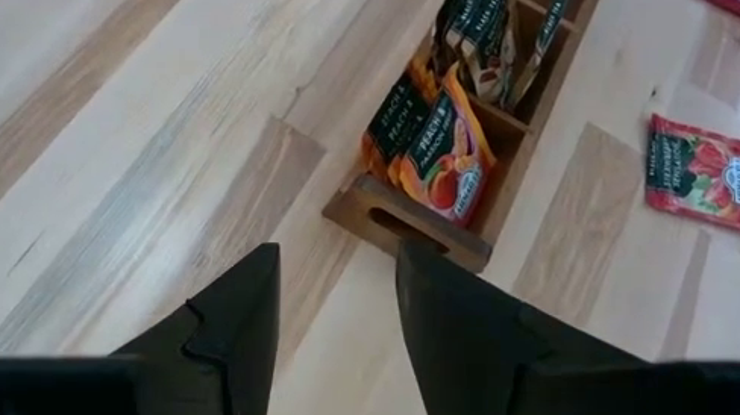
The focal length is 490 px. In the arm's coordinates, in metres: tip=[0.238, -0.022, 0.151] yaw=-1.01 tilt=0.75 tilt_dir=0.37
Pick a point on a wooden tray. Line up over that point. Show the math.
Wooden tray: at (370, 206)
Going straight down, the gripper lands at: (263, 329)
Error right in the picture ≈ 0.042 m
Error up in the picture ≈ 0.050 m
Picture right, in the arm's axes = (cos(yaw), sin(yaw)) = (cos(-1.01), sin(-1.01)) = (0.532, -0.847)
Picture up, in the arm's axes = (-sin(yaw), cos(yaw)) = (0.847, 0.532)
Move = error right * picture right + error up * picture up = 0.042 * (0.532, -0.847) + 0.050 * (0.847, 0.532) = (0.065, -0.009) m
Target = tip + move = (0.238, -0.022) + (0.065, -0.009) = (0.303, -0.031) m
Distance to move = sqrt(0.065^2 + (-0.009)^2) = 0.066 m
Lined up before the move (within 0.02 m)? 0.066 >= 0.02, so no
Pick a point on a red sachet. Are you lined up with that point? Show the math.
Red sachet: at (704, 162)
Going straight down, the gripper lands at: (263, 329)
Error right in the picture ≈ 0.281 m
Error up in the picture ≈ 0.105 m
Picture right, in the arm's axes = (cos(yaw), sin(yaw)) = (cos(-1.01), sin(-1.01)) = (0.532, -0.847)
Picture up, in the arm's axes = (-sin(yaw), cos(yaw)) = (0.847, 0.532)
Move = error right * picture right + error up * picture up = 0.281 * (0.532, -0.847) + 0.105 * (0.847, 0.532) = (0.238, -0.182) m
Target = tip + move = (0.238, -0.022) + (0.238, -0.182) = (0.476, -0.204) m
Distance to move = sqrt(0.238^2 + (-0.182)^2) = 0.300 m
Lined up (within 0.02 m)? 0.300 >= 0.02, so no
